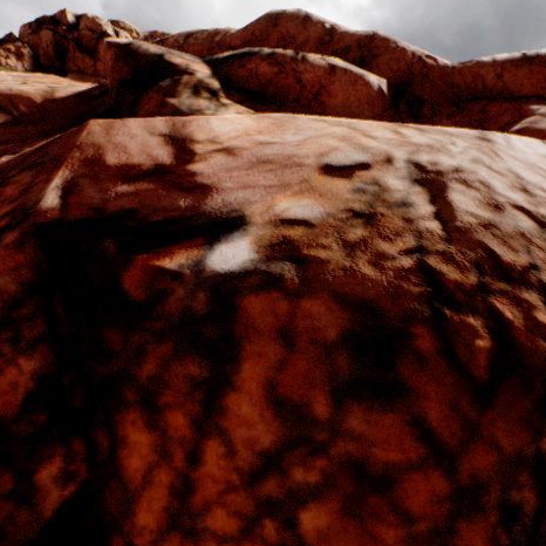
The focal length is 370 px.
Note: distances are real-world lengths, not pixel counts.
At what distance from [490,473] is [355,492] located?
2.69 feet

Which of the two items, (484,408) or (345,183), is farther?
(345,183)

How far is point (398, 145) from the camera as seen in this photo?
14.3 feet

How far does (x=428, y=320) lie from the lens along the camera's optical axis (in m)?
2.31

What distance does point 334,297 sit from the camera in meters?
2.50

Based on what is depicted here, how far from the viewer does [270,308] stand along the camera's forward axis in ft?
8.34

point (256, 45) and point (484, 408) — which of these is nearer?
point (484, 408)

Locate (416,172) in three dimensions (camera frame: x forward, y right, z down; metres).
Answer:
(3.83, 1.55, -1.08)

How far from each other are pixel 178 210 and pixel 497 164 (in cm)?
358

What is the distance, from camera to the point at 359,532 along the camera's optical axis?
7.82 feet

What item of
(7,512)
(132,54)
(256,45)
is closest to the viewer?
(7,512)

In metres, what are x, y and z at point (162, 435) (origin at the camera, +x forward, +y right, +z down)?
(3.01, -0.81, 1.21)

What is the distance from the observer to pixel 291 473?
257 cm

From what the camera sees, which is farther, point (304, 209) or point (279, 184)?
point (279, 184)

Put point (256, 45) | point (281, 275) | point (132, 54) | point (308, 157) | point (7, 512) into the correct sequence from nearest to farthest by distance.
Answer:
point (281, 275) < point (7, 512) < point (308, 157) < point (132, 54) < point (256, 45)

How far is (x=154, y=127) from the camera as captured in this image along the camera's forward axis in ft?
14.6

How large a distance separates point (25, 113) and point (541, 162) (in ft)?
56.6

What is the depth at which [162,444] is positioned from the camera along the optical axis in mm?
3011

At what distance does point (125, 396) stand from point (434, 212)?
2.99m

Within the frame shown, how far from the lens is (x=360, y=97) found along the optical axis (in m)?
13.3

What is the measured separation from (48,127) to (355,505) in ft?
54.6

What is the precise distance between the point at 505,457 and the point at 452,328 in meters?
0.82

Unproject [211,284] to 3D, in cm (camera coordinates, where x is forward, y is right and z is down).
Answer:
(268, -41, 7)
